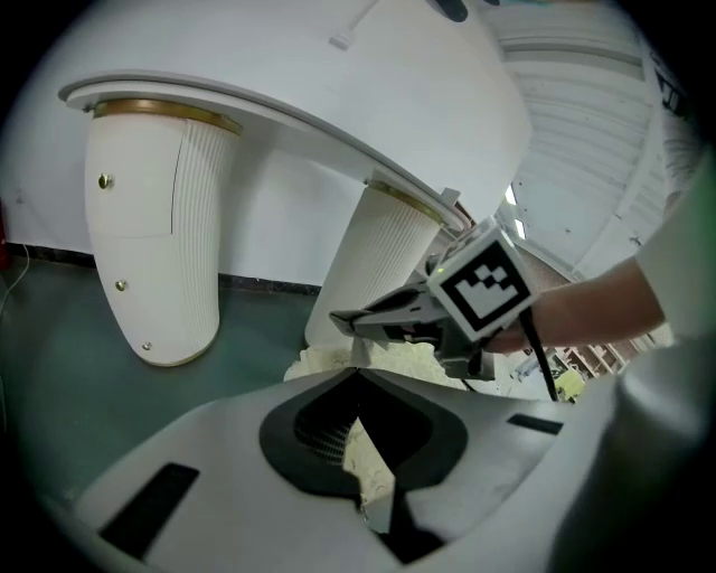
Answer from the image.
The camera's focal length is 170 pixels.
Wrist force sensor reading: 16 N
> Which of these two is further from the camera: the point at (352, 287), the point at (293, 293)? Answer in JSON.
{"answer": "point at (293, 293)"}
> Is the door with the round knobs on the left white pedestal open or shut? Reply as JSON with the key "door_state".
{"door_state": "shut"}
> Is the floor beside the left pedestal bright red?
No, it's dark green.
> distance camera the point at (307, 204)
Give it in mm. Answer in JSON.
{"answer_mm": 752}
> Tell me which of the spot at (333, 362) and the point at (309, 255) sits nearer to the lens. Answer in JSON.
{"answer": "spot at (333, 362)"}
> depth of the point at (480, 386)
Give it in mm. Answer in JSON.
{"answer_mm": 799}
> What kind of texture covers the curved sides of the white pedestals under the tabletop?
They have narrow vertical ridges, like fluting.
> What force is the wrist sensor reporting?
16 N
